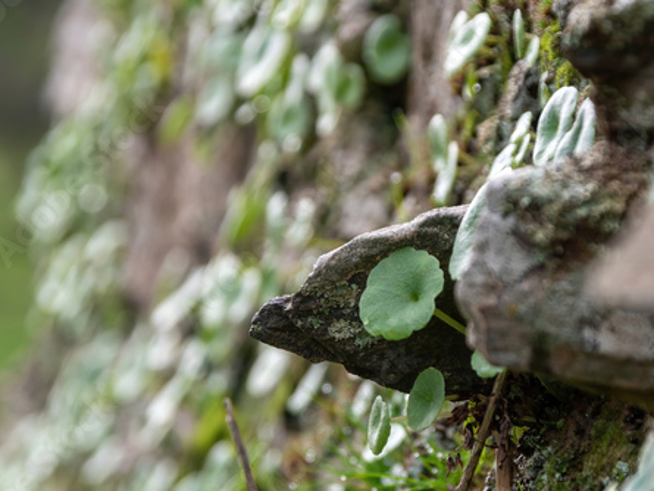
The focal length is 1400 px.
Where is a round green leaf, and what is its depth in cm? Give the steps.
Location: (401, 294)
Edge pixels: (374, 334), (428, 253)
Apparent size = sqrt((428 - 374)^2 + (334 - 253)^2) = 97 px
Real size ≈ 4.1 cm
Distance from the camera = focal length * real size / apparent size = 1400 * 4.1 / 97 = 59.2 cm
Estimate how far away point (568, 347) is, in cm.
50.2
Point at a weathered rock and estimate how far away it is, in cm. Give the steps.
Location: (341, 321)
Edge pixels: (253, 318), (456, 309)
Apparent size = sqrt((456 - 253)^2 + (318 - 309)^2) = 203 px
Real size ≈ 8.9 cm
Distance from the camera = focal length * real size / apparent size = 1400 * 8.9 / 203 = 61.4 cm
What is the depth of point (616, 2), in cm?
51.2
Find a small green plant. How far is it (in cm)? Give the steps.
Location: (441, 159)
Edge pixels: (438, 115), (446, 205)
Apparent size = sqrt((446 - 438)^2 + (205 - 115)^2) = 90 px
Real size ≈ 5.2 cm
Distance from the camera = focal length * real size / apparent size = 1400 * 5.2 / 90 = 80.9 cm
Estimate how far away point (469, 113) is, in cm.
82.7
